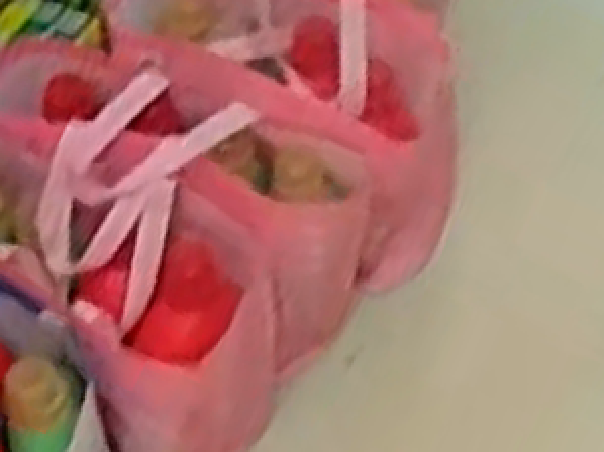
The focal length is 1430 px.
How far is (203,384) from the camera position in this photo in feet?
5.27

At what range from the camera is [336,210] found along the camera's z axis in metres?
1.67

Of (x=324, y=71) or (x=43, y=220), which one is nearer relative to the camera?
(x=43, y=220)

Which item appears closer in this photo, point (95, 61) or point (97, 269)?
point (97, 269)

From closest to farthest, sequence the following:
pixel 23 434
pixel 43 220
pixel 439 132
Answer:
pixel 23 434
pixel 43 220
pixel 439 132

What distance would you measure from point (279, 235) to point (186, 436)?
0.26 meters

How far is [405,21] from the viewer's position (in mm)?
1900

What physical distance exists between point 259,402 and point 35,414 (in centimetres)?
36.5

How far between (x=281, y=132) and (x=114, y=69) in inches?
10.19

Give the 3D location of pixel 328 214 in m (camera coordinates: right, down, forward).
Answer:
(0.031, -0.013, 1.670)

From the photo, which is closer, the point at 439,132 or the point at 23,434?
the point at 23,434

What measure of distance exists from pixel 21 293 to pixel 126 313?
0.12 meters

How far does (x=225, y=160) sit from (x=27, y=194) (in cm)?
24.4

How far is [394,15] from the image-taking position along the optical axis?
1.91 m

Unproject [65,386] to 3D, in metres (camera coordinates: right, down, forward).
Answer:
(-0.248, 0.169, 1.512)

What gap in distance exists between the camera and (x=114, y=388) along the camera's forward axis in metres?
1.57

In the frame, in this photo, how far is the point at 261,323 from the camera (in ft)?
5.36

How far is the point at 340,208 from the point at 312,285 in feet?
0.36

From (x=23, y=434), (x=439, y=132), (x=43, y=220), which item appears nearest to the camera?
(x=23, y=434)

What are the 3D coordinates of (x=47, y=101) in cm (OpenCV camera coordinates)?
(-32.4, -15.8, 185.7)

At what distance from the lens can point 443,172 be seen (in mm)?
1921

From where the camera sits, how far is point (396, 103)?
1802 millimetres

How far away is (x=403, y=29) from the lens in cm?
190.2
